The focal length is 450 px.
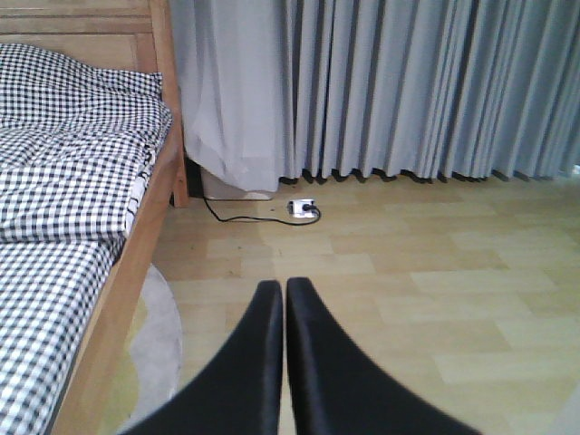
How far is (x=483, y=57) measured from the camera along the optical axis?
2.00 meters

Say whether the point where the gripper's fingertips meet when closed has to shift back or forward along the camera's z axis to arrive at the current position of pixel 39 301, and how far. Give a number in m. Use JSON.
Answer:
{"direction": "forward", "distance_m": 0.634}

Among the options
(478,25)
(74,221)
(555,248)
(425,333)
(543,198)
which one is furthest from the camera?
(543,198)

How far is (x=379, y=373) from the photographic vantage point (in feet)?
0.24

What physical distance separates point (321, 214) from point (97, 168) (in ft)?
3.66

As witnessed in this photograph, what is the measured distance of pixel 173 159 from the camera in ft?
5.59

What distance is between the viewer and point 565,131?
2177mm

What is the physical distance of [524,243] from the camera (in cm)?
179.9

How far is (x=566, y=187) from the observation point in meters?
2.23

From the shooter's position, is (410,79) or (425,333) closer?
(425,333)

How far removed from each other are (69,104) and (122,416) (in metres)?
0.97

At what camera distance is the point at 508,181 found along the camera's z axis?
227.6cm

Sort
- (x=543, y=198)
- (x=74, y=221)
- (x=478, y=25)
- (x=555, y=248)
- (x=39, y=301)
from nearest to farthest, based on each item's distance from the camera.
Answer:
(x=39, y=301) < (x=74, y=221) < (x=555, y=248) < (x=478, y=25) < (x=543, y=198)

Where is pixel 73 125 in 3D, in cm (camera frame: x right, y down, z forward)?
(-62.9, -22.1, 137.1)

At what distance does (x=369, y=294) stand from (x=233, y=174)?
2.535ft

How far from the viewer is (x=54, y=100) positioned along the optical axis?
4.808 ft

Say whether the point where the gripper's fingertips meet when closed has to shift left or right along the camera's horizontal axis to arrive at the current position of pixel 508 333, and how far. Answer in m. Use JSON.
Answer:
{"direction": "right", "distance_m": 0.686}

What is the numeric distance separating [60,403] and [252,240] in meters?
1.12

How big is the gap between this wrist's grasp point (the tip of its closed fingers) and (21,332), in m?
0.72

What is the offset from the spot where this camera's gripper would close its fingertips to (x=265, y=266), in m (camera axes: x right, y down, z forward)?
(-0.055, 0.220, 1.508)

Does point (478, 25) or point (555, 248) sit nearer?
point (555, 248)

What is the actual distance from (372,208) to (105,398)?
4.606 feet

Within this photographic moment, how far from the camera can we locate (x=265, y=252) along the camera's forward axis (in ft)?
5.59

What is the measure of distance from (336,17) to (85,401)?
1.63 meters

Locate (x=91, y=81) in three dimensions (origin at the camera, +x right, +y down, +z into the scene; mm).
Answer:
(-669, -414, 1599)

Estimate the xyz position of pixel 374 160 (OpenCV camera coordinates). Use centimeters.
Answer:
(46.3, -18.4, 221.8)

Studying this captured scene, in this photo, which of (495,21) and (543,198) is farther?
(543,198)
